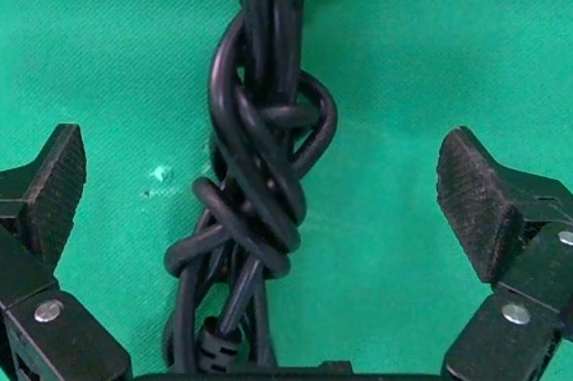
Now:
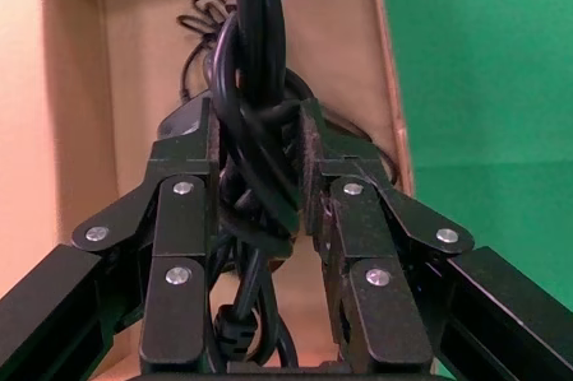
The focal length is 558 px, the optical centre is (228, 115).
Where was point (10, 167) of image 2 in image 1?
out of view
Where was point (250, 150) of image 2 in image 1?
moved
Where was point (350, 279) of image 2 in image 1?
on the gripper
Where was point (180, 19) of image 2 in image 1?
out of view
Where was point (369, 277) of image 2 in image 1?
on the gripper
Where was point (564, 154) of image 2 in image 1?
out of view
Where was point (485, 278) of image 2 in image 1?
on the gripper
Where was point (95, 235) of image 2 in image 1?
on the gripper
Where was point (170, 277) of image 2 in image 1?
on the gripper
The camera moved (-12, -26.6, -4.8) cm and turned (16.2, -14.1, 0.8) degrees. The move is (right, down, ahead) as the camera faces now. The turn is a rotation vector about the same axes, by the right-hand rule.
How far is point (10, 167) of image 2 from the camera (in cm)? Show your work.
Match in image 1: out of view, so can't triangulate
Depth ≈ 32.7 cm
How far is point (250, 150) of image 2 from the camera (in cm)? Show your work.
Match in image 1: it moved, so can't triangulate
Depth ≈ 15.8 cm
